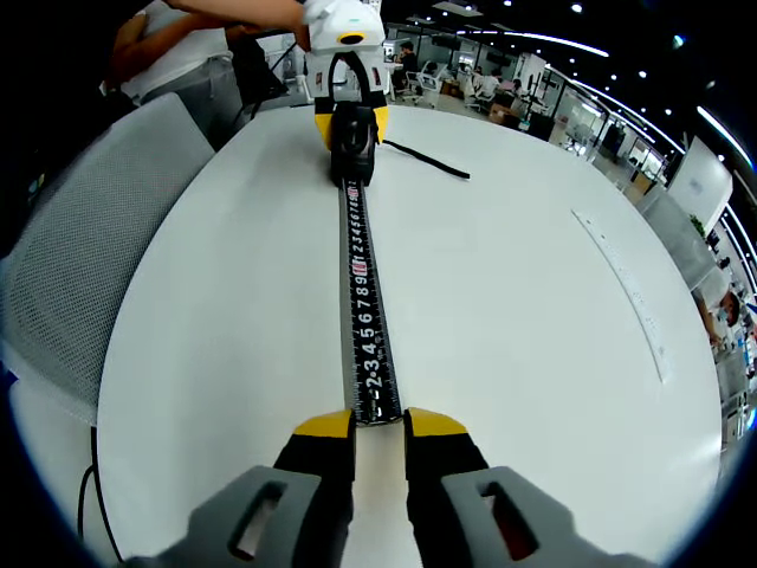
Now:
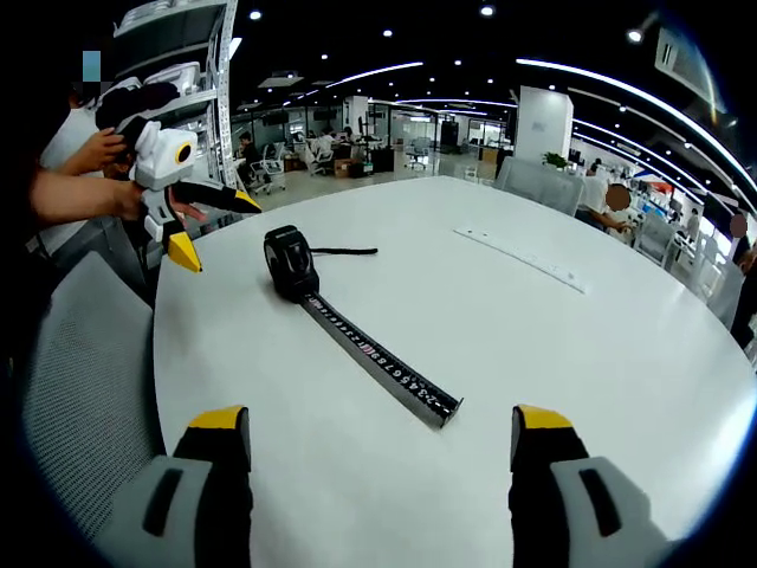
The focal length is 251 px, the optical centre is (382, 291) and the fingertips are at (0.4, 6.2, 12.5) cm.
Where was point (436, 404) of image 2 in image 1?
[374, 393]
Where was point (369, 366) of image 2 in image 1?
[344, 288]
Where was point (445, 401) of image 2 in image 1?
[387, 399]
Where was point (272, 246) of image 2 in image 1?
[336, 116]
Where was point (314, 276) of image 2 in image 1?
[369, 164]
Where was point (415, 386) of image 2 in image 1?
[372, 350]
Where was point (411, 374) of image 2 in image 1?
[379, 331]
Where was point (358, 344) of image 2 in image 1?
[354, 257]
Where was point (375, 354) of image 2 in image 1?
[362, 279]
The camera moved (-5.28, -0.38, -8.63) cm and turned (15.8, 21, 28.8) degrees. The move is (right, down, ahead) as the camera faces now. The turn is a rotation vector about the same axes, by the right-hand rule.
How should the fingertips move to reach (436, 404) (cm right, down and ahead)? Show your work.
In image 1: (374, 393)
Lens distortion: small
Corrected for the turn = (374, 393) rotated by (-15.8, -21, -28.8) degrees = (355, 505)
Disparity in y = 505 - 404 = 101 px
Pixels from centre = 505 - 291 = 214 px
Depth = (focal length * move down - pixels from centre * move ahead) / disparity = (251 * (-0.38) - 214 * (-8.63)) / 101 = (-95.38 - (-1846.82)) / 101 = 1751.44 / 101 = 17.3 cm
Right of the camera ≈ 4.0 cm
Down from the camera ≈ 8.5 cm
Offset = (right, down, depth) - fingertips = (4.0, 8.5, 17.3) - (0.4, 6.2, 12.5) = (3.6, 2.3, 4.8) cm
Would the fingertips close on that exact spot? no
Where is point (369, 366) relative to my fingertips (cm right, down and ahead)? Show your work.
In image 1: (344, 288)
Lens distortion: small
Corrected for the turn = (344, 288) rotated by (-15.8, -21, -28.8) degrees = (262, 410)
Disparity in x = 262 - 369 = -107 px
Pixels from centre = 262 - 382 = -120 px
Depth = (focal length * move right - pixels from centre * move ahead) / disparity = (251 * (-5.28) - (-120) * (-8.63)) / (-107) = (-1325.28 - 1035.6) / (-107) = -2360.88 / (-107) = 22.1 cm
Right of the camera = (x - centre x) * depth / focal length = (369 - 382) * 22.1 / 251 = -1.1 cm
Down from the camera = (y - centre y) * depth / focal length = (366 - 291) * 22.1 / 251 = 6.6 cm
Offset = (right, down, depth) - fingertips = (-1.1, 6.6, 22.1) - (0.4, 6.2, 12.5) = (-1.5, 0.4, 9.6) cm
Would the fingertips close on that exact spot? no
